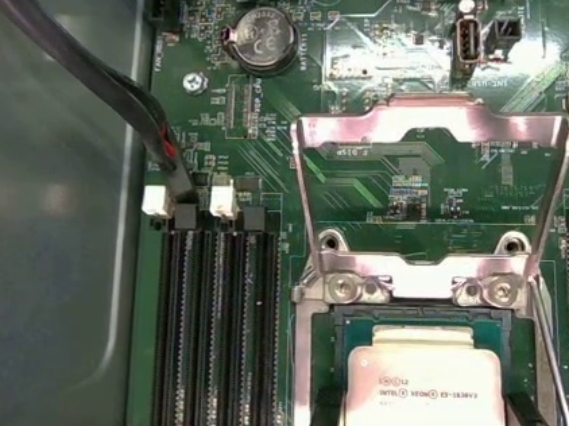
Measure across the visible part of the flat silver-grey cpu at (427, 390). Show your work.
Real size: about 4.3 cm
Endpoints: (345, 390), (502, 390)
Size in the image = 502 - 345 = 157 px
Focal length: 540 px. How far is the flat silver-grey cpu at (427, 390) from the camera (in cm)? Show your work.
Depth = focal length * real size / size in the image = 540 * 4.3 / 157 = 14.8 cm
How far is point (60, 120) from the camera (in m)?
0.14
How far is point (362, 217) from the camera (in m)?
0.17
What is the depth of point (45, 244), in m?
0.13
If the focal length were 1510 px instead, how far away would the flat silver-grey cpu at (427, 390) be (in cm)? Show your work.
Depth = focal length * real size / size in the image = 1510 * 4.3 / 157 = 41.4 cm
